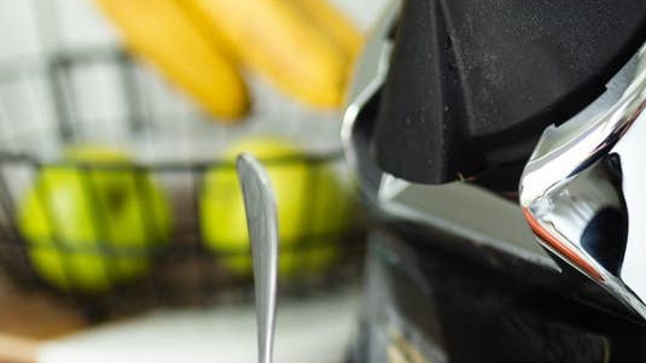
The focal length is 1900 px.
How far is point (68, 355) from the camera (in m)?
0.81
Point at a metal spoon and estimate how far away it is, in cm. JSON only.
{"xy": [263, 292], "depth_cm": 61.9}
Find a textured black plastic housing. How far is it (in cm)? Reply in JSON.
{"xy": [518, 22], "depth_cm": 60.3}
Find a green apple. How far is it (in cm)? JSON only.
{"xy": [296, 209], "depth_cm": 85.9}
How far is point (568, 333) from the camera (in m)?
0.64
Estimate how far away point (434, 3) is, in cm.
61.0
